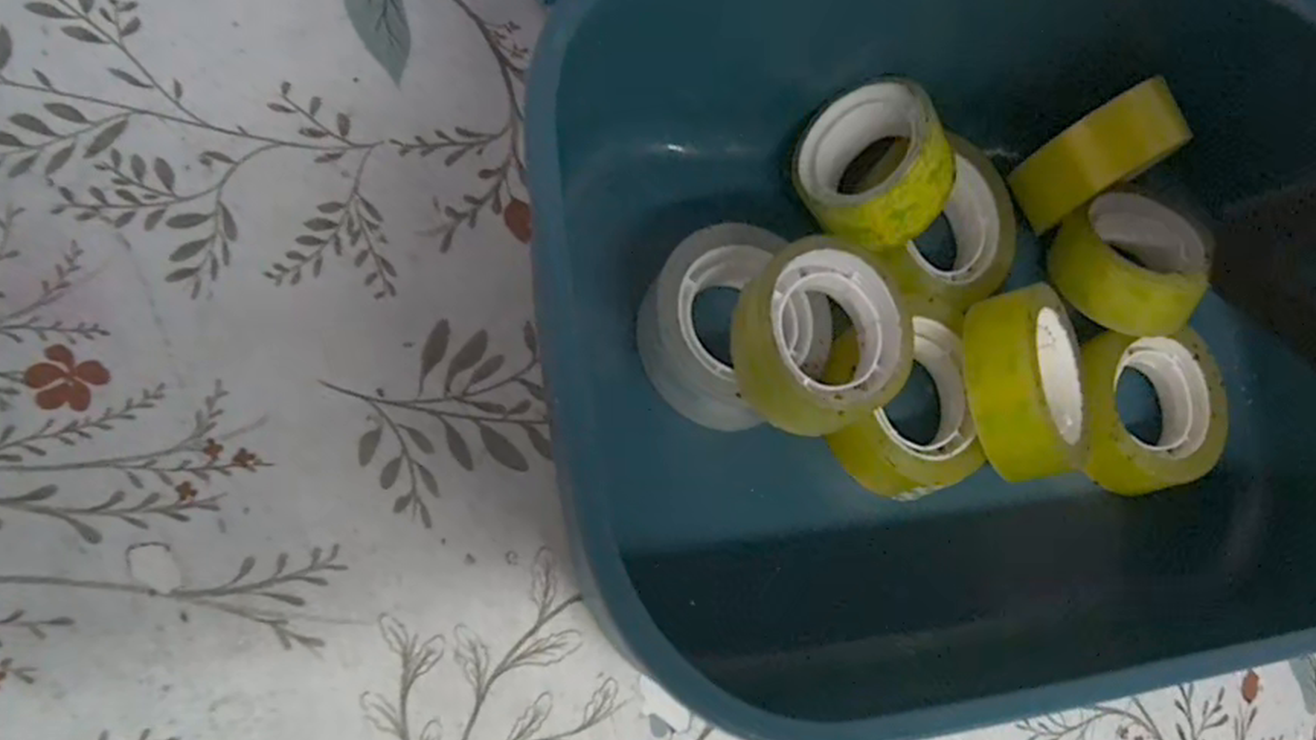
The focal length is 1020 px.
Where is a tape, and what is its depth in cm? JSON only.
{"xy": [1130, 135], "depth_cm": 28.2}
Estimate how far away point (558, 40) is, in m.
0.204
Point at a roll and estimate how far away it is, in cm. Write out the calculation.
Position in the image: (1017, 337)
Opposite edges: (1010, 294), (1042, 477)
Span in the image = sqrt((1042 - 1010)^2 + (477 - 294)^2) = 186 px
Physical span ≈ 4.6 cm
Distance = focal length * physical span / span in the image = 1020 * 4.6 / 186 = 25.2 cm
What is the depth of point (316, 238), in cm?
24.5
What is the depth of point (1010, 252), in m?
0.298
